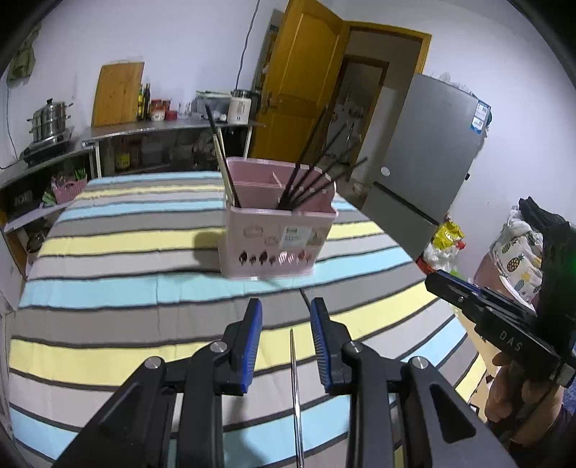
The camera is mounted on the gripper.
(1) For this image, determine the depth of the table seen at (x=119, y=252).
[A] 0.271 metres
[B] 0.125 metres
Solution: [A] 0.271 metres
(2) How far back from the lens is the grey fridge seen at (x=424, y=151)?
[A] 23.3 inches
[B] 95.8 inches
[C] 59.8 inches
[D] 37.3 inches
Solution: [D] 37.3 inches
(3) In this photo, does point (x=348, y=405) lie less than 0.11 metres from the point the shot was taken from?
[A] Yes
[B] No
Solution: [B] No
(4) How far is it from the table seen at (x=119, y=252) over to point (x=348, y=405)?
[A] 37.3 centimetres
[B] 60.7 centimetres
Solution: [A] 37.3 centimetres
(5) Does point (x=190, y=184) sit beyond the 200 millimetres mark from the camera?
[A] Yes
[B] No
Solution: [A] Yes
